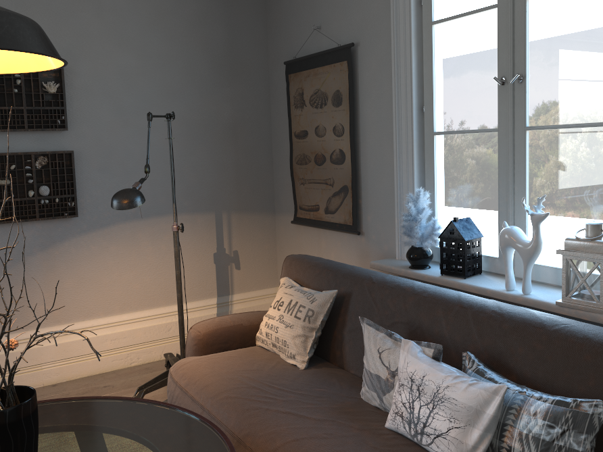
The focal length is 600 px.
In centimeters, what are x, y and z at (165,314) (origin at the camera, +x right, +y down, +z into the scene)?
(-93, 61, 415)

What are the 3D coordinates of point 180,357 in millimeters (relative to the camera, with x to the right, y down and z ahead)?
(-734, 793, 3652)

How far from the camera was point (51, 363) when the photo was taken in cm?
377

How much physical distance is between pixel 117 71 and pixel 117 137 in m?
0.42

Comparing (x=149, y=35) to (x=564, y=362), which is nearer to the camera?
(x=564, y=362)

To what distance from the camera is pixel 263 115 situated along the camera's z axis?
174 inches

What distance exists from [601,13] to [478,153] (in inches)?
31.7

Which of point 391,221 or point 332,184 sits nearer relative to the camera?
point 391,221

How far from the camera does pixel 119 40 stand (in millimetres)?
3832

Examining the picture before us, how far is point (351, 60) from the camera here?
3.49 metres

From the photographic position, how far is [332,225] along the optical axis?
384cm

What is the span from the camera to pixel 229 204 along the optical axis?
14.3 feet

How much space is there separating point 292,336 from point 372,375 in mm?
615

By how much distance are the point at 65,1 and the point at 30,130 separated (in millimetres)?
830

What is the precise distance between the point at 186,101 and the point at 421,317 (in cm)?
248

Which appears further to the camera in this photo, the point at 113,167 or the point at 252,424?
the point at 113,167

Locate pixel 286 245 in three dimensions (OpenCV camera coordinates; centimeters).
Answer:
(-11, 14, 446)

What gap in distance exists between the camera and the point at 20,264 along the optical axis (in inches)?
144

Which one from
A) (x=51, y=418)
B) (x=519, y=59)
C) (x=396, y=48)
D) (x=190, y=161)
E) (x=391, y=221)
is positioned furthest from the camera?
(x=190, y=161)

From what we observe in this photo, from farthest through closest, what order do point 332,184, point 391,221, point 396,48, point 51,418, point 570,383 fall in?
point 332,184 → point 391,221 → point 396,48 → point 51,418 → point 570,383

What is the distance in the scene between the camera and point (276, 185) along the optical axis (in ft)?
14.8

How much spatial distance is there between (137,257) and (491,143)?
242 cm

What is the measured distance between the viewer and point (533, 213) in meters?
2.38
